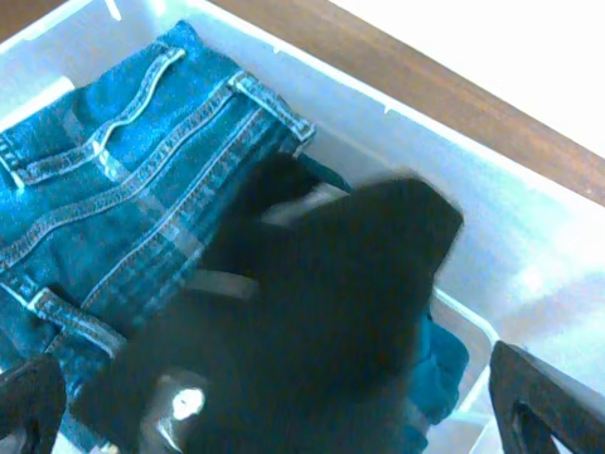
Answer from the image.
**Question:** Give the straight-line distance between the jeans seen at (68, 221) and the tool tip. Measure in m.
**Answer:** 0.191 metres

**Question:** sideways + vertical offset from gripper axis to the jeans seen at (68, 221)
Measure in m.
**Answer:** Left 0.114 metres, down 0.028 metres

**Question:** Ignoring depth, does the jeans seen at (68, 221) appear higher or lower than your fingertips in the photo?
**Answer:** Higher

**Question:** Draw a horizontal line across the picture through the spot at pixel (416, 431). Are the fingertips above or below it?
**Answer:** Above

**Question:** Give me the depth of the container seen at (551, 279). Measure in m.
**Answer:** 0.206 metres

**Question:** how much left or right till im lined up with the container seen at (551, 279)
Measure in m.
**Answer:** Right 0.149 metres

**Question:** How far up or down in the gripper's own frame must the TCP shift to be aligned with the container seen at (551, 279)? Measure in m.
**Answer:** Down 0.039 metres

